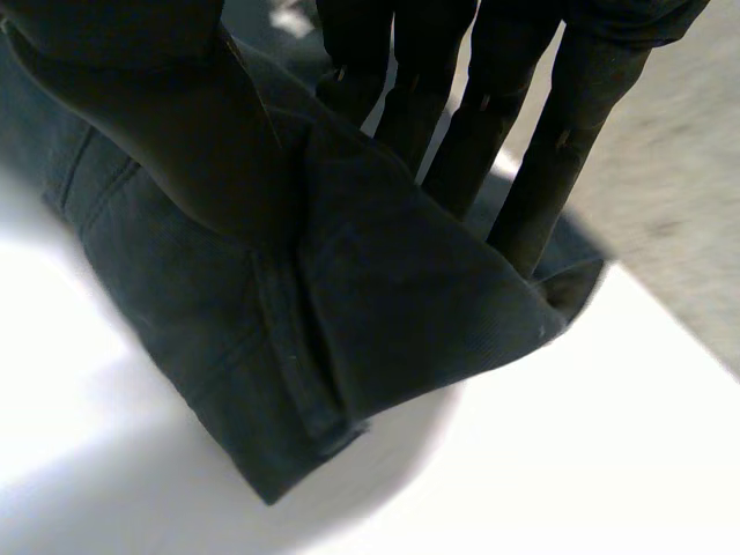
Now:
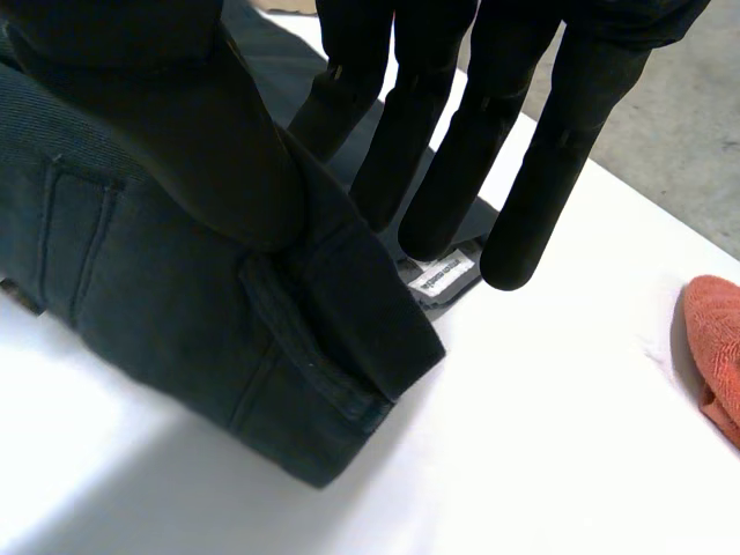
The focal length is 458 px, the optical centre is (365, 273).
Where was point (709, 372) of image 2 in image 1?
out of view
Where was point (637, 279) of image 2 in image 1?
[718, 465]
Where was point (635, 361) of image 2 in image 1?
out of view
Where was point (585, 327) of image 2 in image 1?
[649, 512]
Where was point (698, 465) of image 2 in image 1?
out of view
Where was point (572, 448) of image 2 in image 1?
out of view
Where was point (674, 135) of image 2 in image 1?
out of view
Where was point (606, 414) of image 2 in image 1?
out of view
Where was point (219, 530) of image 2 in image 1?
out of view
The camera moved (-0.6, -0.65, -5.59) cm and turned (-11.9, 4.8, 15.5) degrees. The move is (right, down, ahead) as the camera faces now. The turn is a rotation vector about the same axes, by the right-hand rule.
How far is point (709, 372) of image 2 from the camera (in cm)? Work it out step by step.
In image 1: out of view, so can't triangulate
Estimated depth ≈ 31.2 cm
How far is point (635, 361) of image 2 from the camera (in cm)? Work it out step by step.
In image 1: out of view, so can't triangulate
Estimated depth ≈ 32.2 cm
